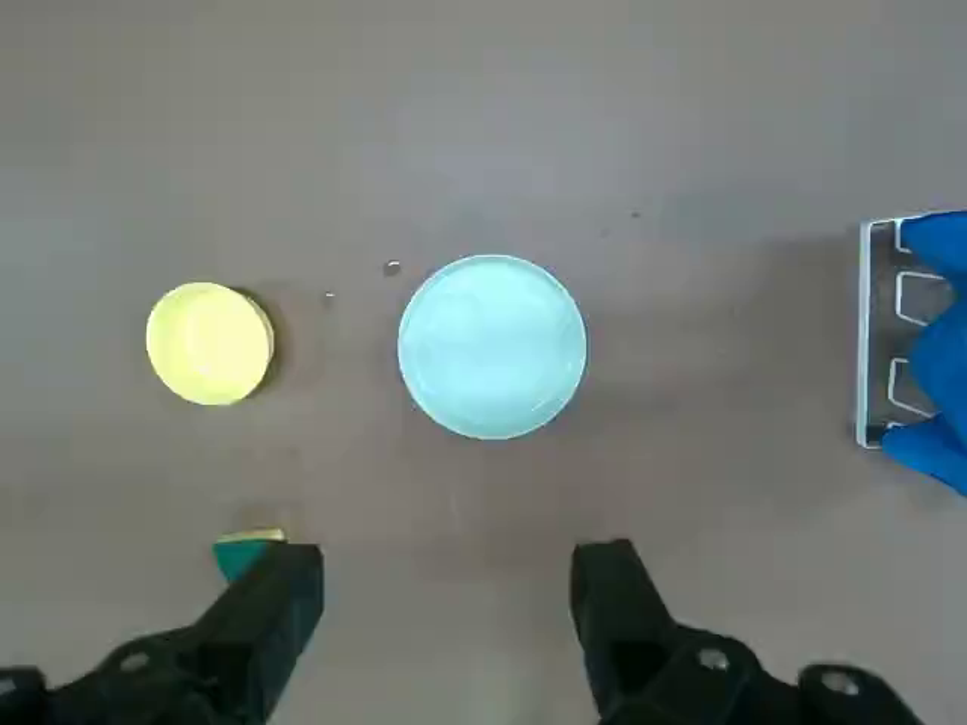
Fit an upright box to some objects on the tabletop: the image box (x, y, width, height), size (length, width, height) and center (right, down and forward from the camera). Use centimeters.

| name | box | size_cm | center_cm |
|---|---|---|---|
| yellow cup | [147, 282, 126, 123] | [11.4, 11.1, 3.8] | [-26.9, -1.9, 58.2] |

